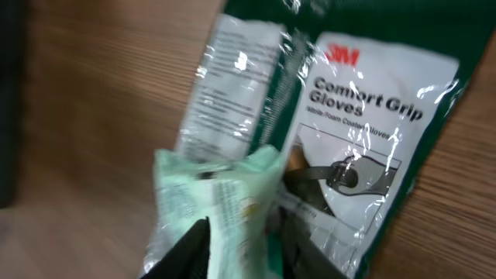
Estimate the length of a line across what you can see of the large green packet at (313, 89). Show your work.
True size ≈ 14.2 cm
Edge pixels: (212, 35), (428, 151)
Apparent size = √((428 − 212)² + (151 − 35)²) = 245 px
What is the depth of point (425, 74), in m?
0.111
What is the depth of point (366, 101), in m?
0.119
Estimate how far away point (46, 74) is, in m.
0.279
